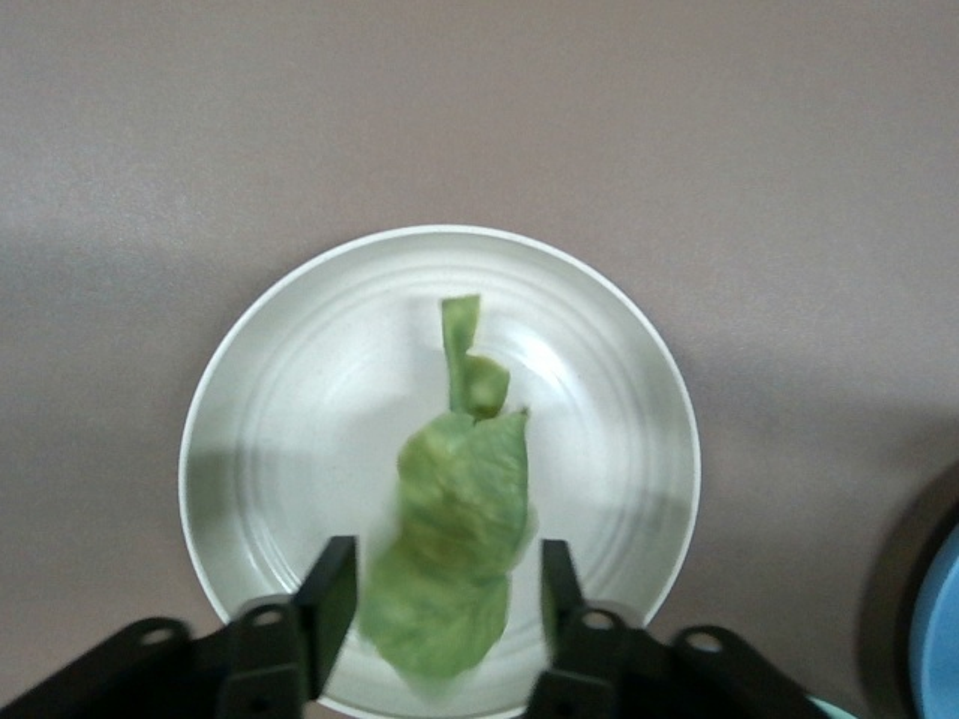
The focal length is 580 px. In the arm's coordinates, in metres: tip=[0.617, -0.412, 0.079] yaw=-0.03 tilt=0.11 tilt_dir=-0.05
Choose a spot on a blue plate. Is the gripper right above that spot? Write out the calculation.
Blue plate: pixel (934, 632)
Spot straight below the gripper: (447, 585)
Gap right in the image ≈ 0.214 m
Gap up in the image ≈ -0.066 m
Image right, in the arm's axes = (cos(yaw), sin(yaw)) = (cos(-0.03), sin(-0.03)) = (1.000, -0.030)
Image up, in the arm's axes = (-sin(yaw), cos(yaw)) = (0.030, 1.000)
Move = gap right * image right + gap up * image up = 0.214 * (1.000, -0.030) + (-0.066) * (0.030, 1.000) = (0.212, -0.072) m
Goal = tip + move = (0.617, -0.412) + (0.212, -0.072) = (0.829, -0.484) m
Length of the move = sqrt(0.212^2 + (-0.072)^2) = 0.224 m
Lined up (within 0.02 m)? 0.224 >= 0.02, so no
